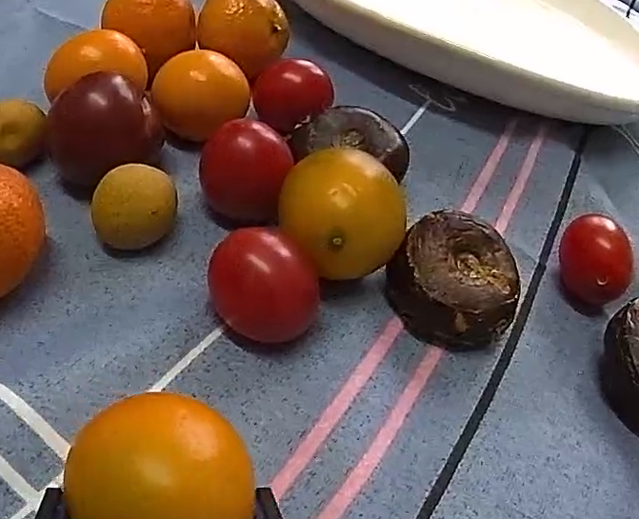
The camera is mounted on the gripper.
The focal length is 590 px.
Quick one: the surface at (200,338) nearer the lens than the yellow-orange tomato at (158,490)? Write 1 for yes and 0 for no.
0

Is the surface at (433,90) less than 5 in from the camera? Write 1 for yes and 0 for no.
0

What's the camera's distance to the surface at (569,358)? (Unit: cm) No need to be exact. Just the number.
18

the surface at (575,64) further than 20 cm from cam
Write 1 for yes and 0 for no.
1

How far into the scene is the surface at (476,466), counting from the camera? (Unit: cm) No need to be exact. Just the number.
14

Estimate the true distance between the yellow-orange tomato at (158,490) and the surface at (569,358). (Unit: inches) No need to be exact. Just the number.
6

